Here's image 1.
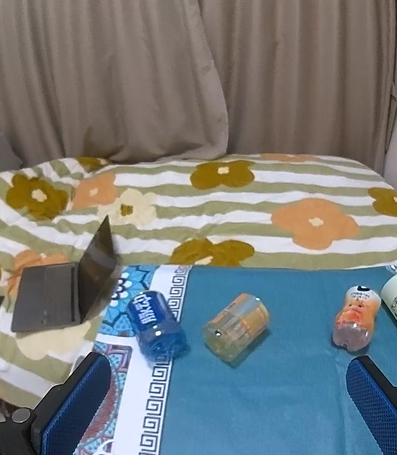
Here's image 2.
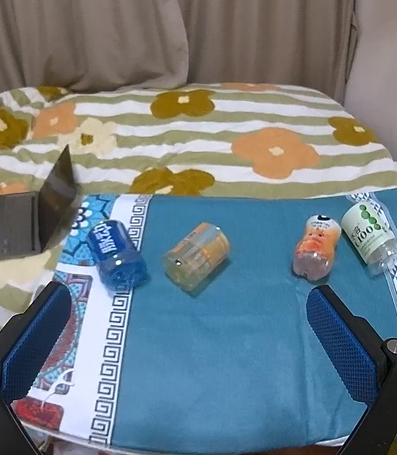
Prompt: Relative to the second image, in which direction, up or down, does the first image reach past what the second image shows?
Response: Up.

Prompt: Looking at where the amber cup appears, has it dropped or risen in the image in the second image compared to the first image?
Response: Risen.

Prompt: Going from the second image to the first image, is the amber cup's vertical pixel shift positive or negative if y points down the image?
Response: Positive.

